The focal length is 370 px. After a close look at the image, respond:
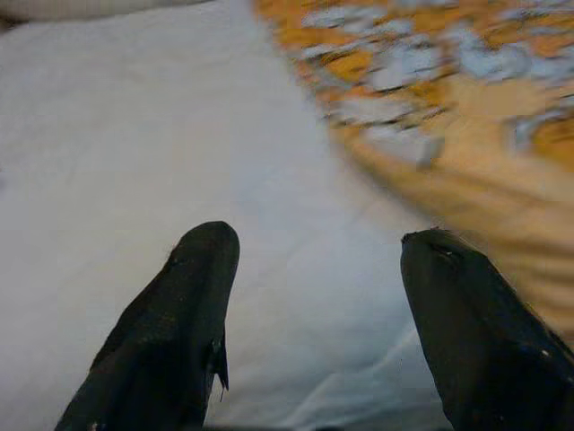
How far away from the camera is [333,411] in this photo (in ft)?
1.07

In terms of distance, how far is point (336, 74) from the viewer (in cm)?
58.4

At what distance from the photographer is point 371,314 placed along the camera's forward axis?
1.053 feet

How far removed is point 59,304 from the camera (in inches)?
12.56

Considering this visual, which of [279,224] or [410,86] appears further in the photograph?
[410,86]

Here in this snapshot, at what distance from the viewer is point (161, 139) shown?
1.628ft

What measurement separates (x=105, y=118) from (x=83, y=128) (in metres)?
0.04

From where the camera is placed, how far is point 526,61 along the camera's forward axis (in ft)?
1.91

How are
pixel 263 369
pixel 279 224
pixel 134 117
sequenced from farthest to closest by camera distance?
pixel 134 117 → pixel 279 224 → pixel 263 369

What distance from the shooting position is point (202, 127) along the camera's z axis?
51.2 cm

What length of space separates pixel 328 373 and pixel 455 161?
21.5 cm

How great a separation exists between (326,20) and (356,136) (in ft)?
1.62

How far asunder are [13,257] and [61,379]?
137 mm

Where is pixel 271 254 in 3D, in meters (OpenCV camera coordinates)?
(-0.017, 0.036, 0.345)

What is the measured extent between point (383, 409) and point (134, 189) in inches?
13.76

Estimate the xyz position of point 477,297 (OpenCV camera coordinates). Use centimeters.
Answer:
(3.4, 1.5, 6.7)

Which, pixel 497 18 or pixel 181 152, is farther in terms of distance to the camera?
pixel 497 18

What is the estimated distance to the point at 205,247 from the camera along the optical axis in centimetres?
8.3

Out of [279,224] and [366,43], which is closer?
[279,224]

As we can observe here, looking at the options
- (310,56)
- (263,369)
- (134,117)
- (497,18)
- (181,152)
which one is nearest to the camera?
(263,369)

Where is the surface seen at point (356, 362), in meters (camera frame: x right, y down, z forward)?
(0.058, 0.127, 0.317)

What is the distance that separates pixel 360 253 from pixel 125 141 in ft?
1.18

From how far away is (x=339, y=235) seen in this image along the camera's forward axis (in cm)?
35.6
